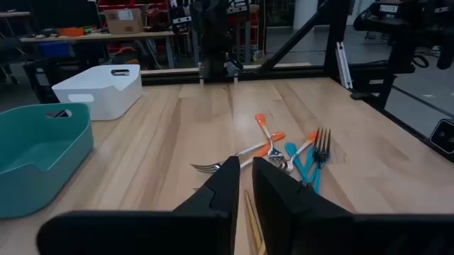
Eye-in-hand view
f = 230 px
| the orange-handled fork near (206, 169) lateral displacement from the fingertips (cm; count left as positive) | +4.6 |
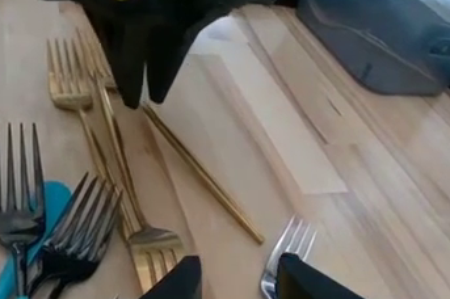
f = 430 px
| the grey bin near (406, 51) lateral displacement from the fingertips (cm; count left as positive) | -18.2 |
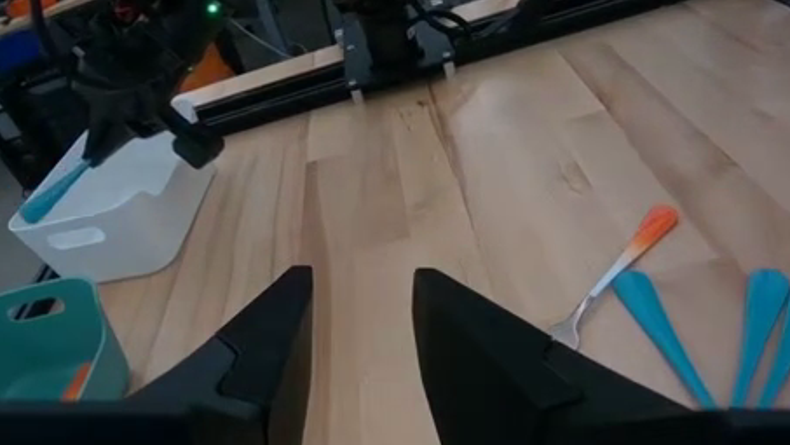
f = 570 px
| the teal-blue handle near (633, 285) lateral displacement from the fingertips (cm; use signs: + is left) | -17.6 |
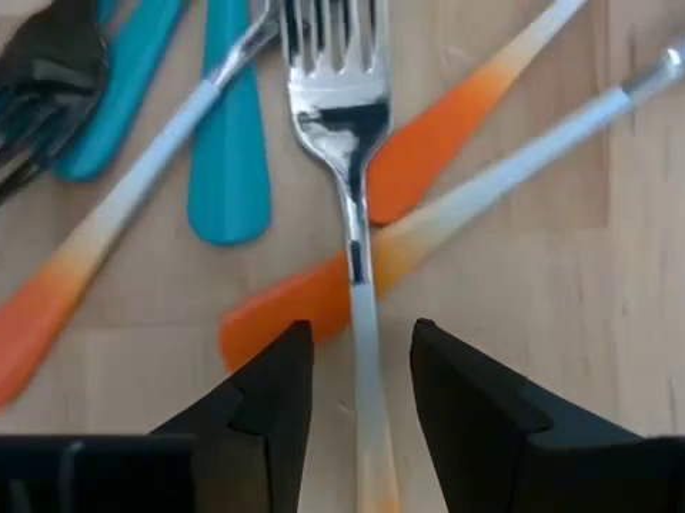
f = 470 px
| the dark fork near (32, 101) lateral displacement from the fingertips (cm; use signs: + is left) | +7.8 |
